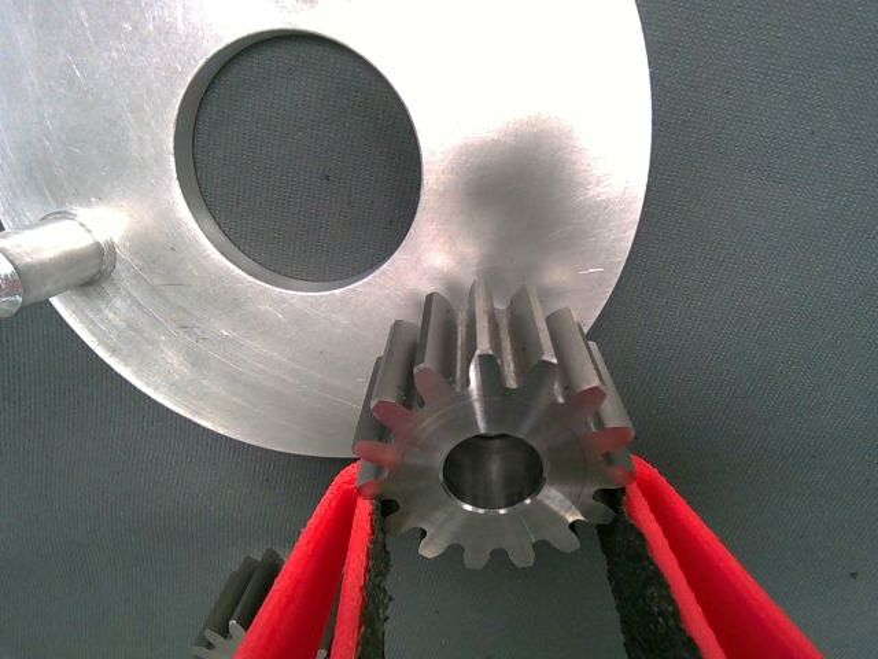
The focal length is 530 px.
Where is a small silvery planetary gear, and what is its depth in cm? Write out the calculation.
Position in the image: (495, 431)
Opposite edges: (358, 424), (630, 424)
Size in pixels = 630 - 358 = 272 px
True size ~ 3.9 cm
Depth = focal length * true size / size in pixels = 530 * 3.9 / 272 = 7.6 cm
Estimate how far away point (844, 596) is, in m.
0.14
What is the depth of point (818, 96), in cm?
9.8
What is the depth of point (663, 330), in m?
0.12
